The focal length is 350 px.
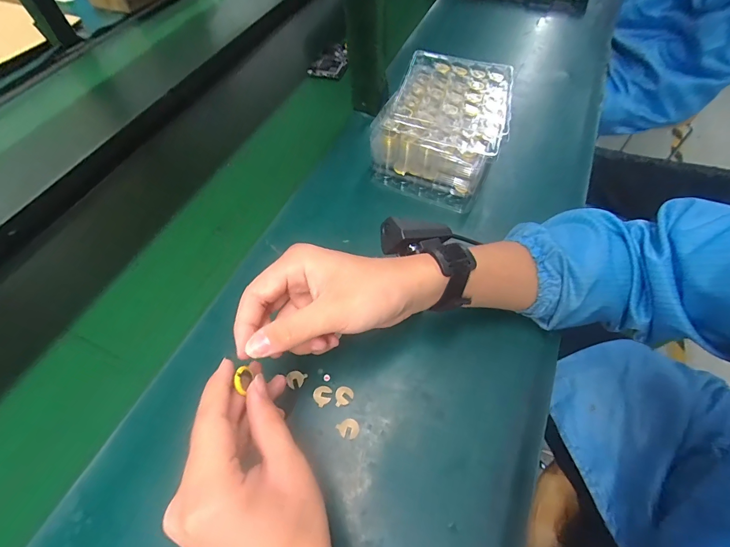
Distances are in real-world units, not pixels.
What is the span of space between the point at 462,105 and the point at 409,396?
0.363 metres

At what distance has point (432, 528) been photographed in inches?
11.13

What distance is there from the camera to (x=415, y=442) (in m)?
0.315

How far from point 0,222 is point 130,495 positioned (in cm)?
87.5

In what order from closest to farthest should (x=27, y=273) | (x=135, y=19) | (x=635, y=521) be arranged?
1. (x=635, y=521)
2. (x=135, y=19)
3. (x=27, y=273)

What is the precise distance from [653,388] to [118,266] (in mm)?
1293

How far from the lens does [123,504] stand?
29.4 cm

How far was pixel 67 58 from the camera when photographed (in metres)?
0.737

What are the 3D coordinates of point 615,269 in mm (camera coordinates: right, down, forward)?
(228, -3, 318)

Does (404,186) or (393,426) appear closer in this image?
(393,426)

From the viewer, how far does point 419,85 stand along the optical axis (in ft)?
1.564

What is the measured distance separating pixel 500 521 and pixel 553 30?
2.788 ft

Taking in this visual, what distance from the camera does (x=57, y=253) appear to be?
37.52 inches

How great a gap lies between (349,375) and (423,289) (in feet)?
0.401

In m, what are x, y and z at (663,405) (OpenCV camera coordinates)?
(0.366, 0.162, 0.429)

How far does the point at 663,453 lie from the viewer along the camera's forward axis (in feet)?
1.305

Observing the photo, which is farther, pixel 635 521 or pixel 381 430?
pixel 635 521

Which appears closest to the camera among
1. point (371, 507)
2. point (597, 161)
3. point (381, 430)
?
point (371, 507)

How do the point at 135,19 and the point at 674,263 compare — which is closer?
the point at 674,263

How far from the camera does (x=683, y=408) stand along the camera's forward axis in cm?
42.3

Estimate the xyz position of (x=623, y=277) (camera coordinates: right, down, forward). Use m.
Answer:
(0.236, 0.004, 0.320)

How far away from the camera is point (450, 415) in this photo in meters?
0.325

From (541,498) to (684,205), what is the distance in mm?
464
